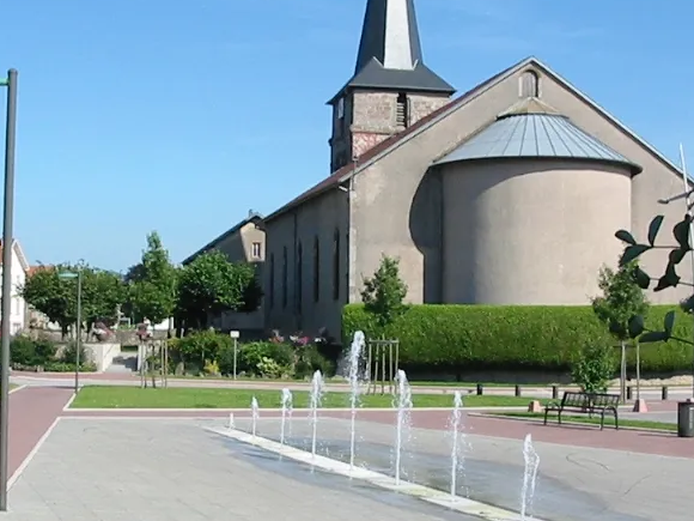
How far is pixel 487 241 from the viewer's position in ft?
189

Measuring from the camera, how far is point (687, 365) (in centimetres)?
5564

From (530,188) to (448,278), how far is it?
6.16 metres

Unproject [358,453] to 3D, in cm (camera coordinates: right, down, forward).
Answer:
(22, 370, 2290)

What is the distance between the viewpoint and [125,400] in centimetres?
3788

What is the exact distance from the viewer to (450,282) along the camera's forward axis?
5938 centimetres

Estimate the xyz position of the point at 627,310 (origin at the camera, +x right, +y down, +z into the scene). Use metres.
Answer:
(9.65, 1.73, 41.42)

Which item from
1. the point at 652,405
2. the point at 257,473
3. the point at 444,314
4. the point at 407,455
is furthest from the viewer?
the point at 444,314

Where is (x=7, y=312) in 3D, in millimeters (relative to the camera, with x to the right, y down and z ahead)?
(-4084, 619, 14251)

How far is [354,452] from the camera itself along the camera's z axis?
2319cm

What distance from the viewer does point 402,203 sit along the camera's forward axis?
60932 mm

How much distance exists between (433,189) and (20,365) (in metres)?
24.6

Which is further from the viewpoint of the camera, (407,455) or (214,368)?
(214,368)

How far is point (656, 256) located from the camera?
2246 inches

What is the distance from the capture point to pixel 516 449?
2446 centimetres

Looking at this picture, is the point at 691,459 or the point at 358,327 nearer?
the point at 691,459

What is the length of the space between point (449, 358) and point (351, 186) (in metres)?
10.9

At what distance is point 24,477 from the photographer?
17020mm

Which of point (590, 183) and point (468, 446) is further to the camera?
point (590, 183)

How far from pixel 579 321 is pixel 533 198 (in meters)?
7.13

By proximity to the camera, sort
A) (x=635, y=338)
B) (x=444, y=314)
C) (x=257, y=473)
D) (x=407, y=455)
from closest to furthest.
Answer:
(x=635, y=338) → (x=257, y=473) → (x=407, y=455) → (x=444, y=314)

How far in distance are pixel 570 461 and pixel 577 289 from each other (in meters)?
35.3

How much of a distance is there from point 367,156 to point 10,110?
5096 centimetres
